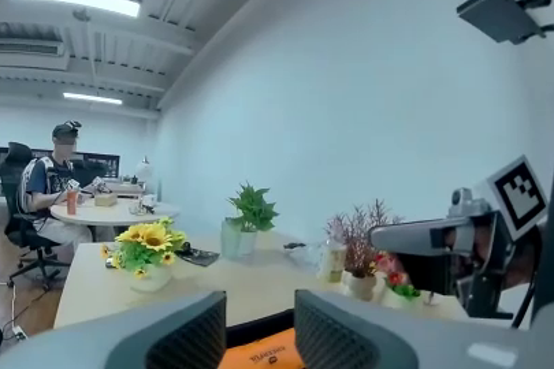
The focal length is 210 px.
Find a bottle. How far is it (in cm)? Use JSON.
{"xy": [333, 263], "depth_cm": 46.2}
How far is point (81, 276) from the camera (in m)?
0.455
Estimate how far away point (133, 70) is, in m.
3.434
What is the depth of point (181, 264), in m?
0.670
